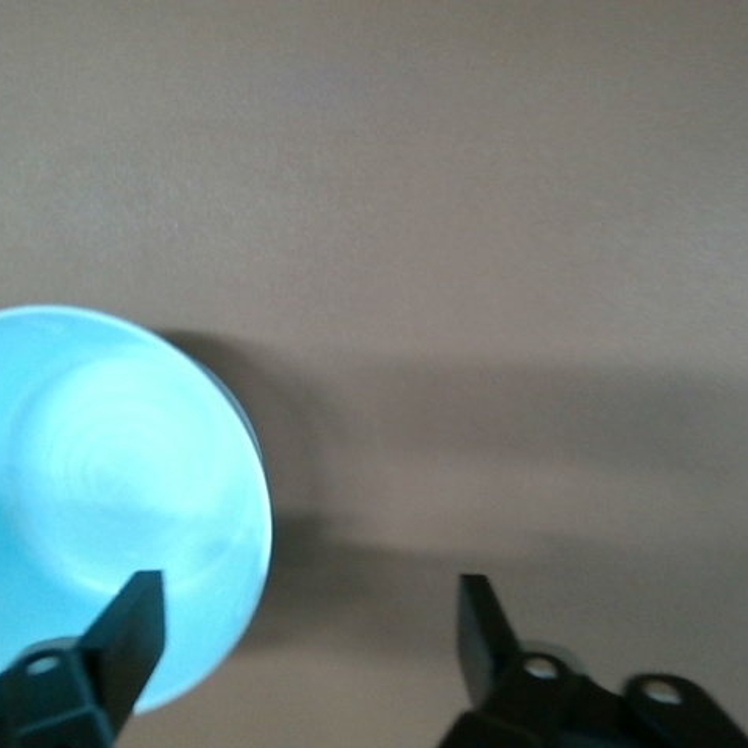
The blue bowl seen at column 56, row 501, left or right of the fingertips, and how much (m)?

left 0.092

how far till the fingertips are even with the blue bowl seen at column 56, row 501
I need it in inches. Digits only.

1.8

